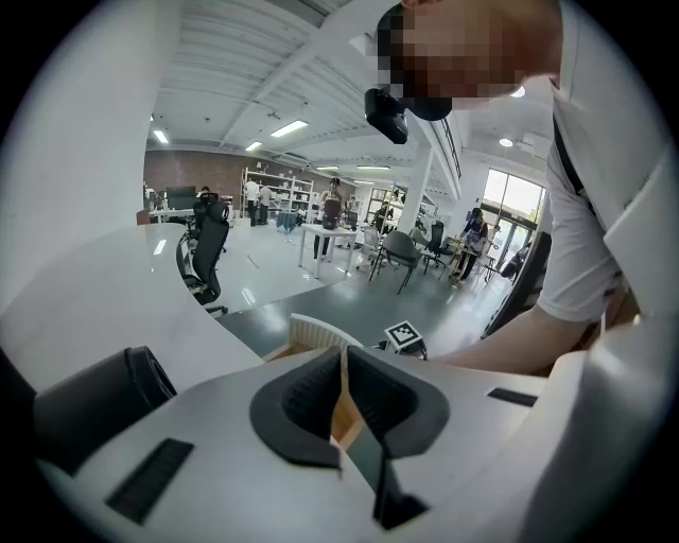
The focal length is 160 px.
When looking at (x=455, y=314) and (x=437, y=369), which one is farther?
(x=455, y=314)

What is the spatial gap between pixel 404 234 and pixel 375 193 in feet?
12.32

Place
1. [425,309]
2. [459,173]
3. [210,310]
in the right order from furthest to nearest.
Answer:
[459,173]
[425,309]
[210,310]

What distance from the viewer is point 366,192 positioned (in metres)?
4.92

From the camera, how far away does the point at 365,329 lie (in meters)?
1.35

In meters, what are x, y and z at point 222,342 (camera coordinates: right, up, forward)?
(-0.154, -0.093, 0.171)

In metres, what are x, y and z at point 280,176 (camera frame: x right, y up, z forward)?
(-2.063, 3.252, 4.859)

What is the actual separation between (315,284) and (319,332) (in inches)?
81.90

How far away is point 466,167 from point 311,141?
261.83 inches

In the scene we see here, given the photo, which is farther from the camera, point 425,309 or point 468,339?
point 425,309

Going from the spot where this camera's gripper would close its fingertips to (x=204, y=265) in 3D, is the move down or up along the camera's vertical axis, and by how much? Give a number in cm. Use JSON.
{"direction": "up", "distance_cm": 9.6}

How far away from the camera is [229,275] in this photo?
6.805 ft

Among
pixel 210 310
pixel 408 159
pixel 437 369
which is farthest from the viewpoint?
pixel 408 159

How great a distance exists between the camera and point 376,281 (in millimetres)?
2325

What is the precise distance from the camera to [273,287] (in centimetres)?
206.0

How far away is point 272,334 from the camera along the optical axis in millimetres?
1037

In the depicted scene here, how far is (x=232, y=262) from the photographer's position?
7.979ft

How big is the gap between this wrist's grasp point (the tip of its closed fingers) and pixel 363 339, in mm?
1241

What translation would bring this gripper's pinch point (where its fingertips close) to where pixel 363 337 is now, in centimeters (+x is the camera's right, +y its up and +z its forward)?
(17.7, -49.5, 113.7)

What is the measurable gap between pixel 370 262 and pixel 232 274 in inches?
102.02

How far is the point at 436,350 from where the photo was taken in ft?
4.12

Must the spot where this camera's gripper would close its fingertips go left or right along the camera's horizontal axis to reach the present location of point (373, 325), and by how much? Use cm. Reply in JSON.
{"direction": "right", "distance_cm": 30.1}

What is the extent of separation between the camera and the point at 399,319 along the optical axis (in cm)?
157.5

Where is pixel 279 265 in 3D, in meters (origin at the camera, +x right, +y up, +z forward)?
(-1.073, 0.093, 2.708)

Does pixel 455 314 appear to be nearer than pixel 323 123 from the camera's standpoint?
Yes

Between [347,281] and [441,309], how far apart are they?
4.498ft

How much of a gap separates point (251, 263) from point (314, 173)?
13.819 feet
